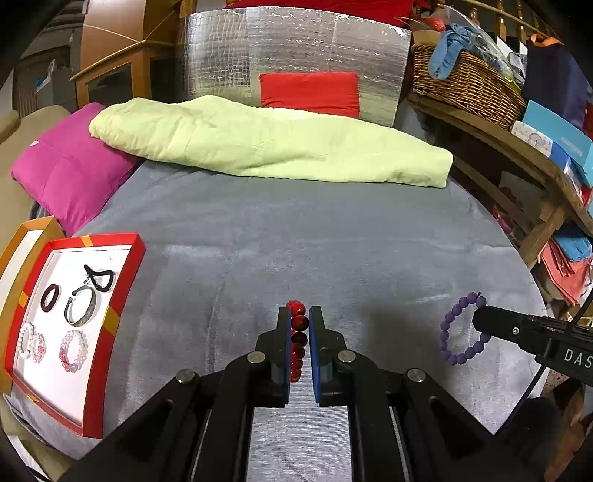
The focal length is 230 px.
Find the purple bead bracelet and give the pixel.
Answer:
[461,330]

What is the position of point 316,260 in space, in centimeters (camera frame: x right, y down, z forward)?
(2.5, 0.8, 28.7)

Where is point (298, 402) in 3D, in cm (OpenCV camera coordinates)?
(0.2, 12.9, 16.8)

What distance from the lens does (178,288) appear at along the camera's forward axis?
24.1 centimetres

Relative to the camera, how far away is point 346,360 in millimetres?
76

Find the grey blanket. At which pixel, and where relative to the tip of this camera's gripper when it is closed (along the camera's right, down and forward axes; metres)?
[297, 241], offset (0.002, -0.052, 0.180)

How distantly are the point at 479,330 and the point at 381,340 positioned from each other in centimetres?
10.8

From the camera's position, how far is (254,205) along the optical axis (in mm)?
365

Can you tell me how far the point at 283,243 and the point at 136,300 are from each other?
0.206m

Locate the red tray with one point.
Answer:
(111, 308)

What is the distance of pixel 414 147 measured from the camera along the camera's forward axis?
1.497 ft

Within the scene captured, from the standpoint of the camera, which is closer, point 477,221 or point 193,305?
point 193,305

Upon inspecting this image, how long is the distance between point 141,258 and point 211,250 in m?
0.104

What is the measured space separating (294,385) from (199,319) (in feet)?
0.380

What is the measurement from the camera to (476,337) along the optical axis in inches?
8.17

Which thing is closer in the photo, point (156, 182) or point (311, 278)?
point (311, 278)

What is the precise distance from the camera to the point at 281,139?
1.368ft

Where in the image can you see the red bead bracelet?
[297,336]

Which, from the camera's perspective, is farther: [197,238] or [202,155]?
[202,155]

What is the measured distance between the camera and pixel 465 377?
0.175 m

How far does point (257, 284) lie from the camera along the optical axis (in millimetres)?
256
